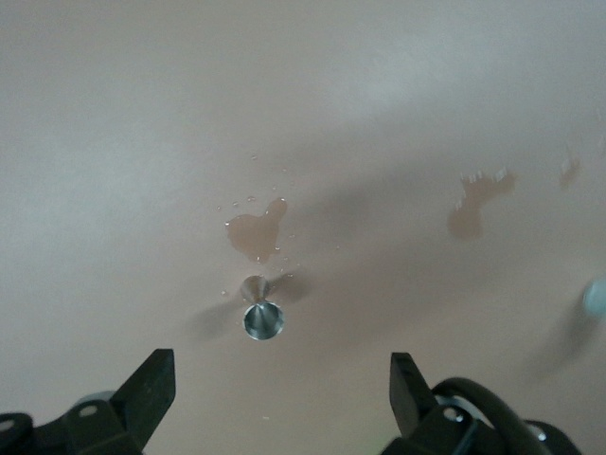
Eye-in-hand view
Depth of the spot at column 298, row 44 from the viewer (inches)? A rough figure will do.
About 20 inches.
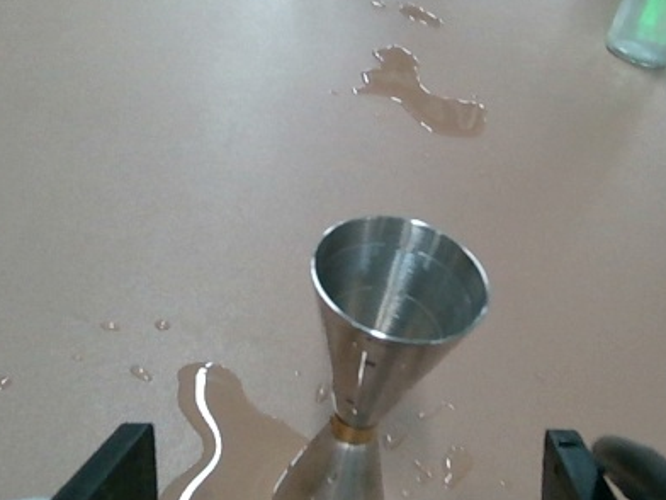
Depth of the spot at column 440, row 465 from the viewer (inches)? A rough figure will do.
About 11 inches.
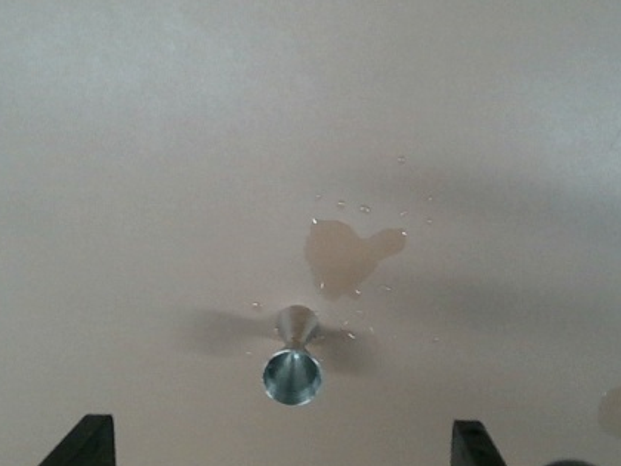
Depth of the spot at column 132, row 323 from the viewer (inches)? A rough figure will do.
About 22 inches.
